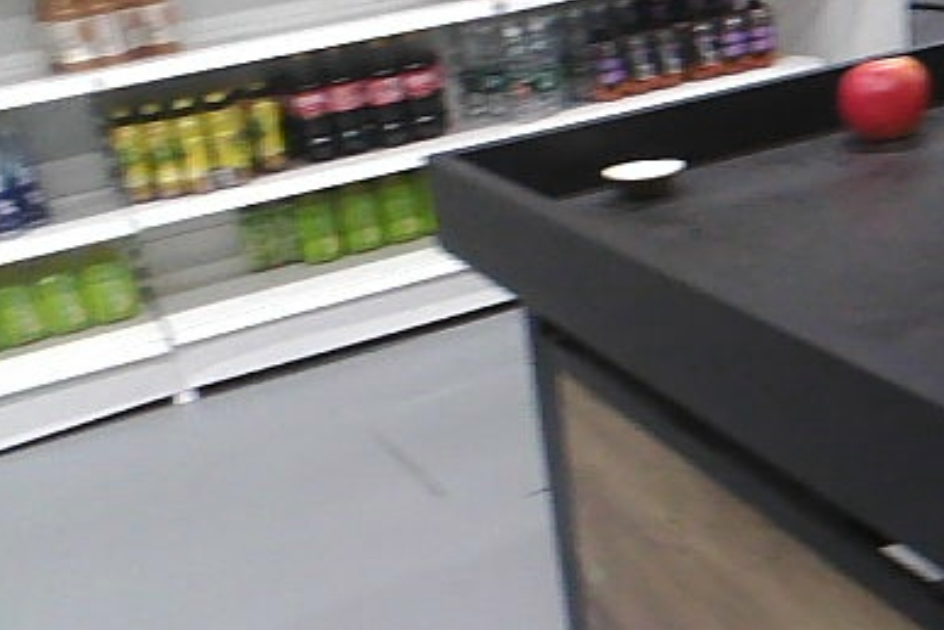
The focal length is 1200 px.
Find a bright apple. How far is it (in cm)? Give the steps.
Location: (884, 93)
Opposite edges: (838, 98), (928, 98)
Size in the image = 928 − 838 = 90 px
Actual size ≈ 9.8 cm
Depth = focal length × actual size ÷ size in the image = 1200 × 9.8 ÷ 90 = 130.7 cm
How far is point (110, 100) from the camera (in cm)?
289.8
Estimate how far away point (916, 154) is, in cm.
130.3
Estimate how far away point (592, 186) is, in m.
1.337
